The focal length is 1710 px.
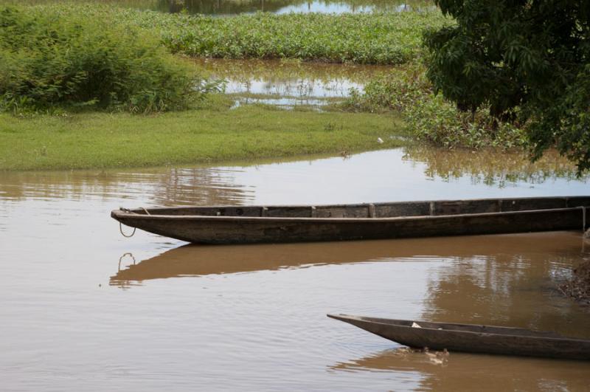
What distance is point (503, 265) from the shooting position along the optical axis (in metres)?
19.4

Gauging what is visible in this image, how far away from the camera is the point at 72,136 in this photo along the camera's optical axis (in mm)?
29422

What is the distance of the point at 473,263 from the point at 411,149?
41.7 feet

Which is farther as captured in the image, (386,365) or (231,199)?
(231,199)

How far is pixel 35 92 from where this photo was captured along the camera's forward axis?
32187mm

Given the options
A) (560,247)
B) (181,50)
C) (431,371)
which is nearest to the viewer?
(431,371)

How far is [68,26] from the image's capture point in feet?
117

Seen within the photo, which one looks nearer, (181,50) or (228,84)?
(228,84)

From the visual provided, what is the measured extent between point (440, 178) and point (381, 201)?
3429mm

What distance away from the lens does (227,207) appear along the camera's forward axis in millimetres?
19922

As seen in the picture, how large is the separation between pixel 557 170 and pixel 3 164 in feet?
31.3

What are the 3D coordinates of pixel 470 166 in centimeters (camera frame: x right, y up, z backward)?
(305, 51, -2956)

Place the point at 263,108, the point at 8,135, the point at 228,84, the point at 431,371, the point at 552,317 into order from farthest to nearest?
1. the point at 228,84
2. the point at 263,108
3. the point at 8,135
4. the point at 552,317
5. the point at 431,371

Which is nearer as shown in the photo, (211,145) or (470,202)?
(470,202)

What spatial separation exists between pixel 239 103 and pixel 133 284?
2082 cm

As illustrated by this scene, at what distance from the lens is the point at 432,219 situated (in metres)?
20.6

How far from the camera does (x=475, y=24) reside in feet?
52.1

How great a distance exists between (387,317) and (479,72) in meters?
2.41

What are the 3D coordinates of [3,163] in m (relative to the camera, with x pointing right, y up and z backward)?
(-4.47, 0.50, -26.17)

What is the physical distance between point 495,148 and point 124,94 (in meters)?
7.57

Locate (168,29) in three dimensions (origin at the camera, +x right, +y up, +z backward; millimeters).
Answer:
(-4024, 5279, -54312)

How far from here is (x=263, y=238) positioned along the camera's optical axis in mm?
19781

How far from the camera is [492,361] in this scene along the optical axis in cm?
1361
